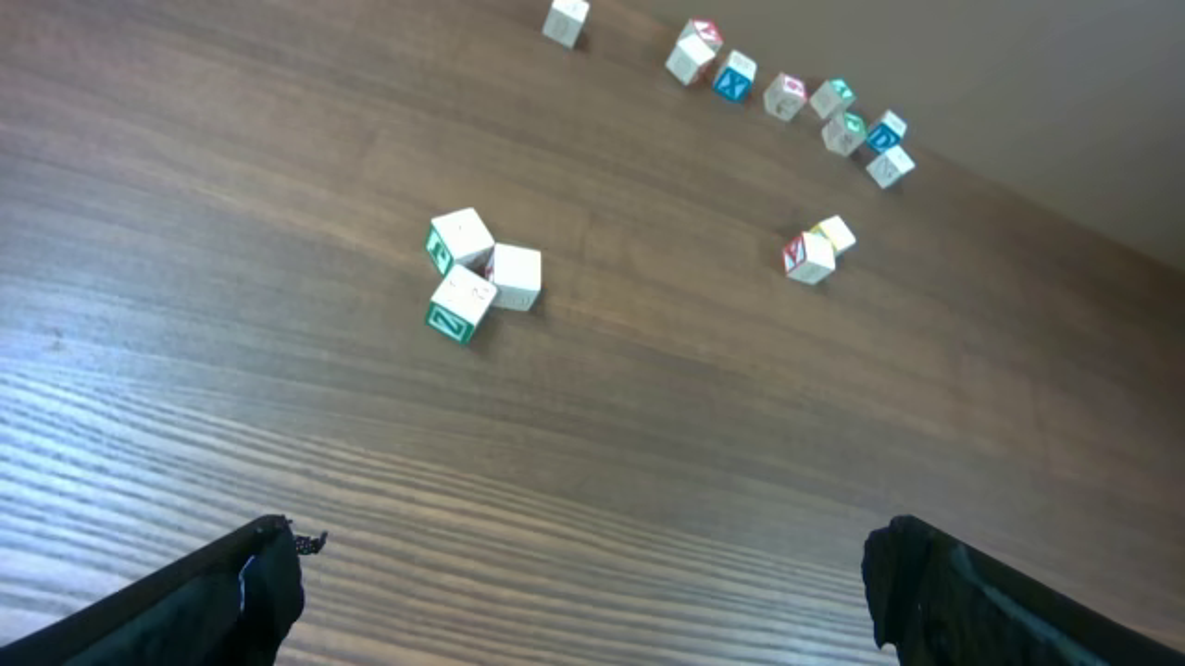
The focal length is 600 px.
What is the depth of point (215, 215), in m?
0.346
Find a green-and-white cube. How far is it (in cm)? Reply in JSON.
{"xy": [834, 98], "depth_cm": 63.3}
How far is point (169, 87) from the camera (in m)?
0.368
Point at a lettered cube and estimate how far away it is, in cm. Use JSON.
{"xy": [515, 261], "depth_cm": 37.7}
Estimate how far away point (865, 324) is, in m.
0.531
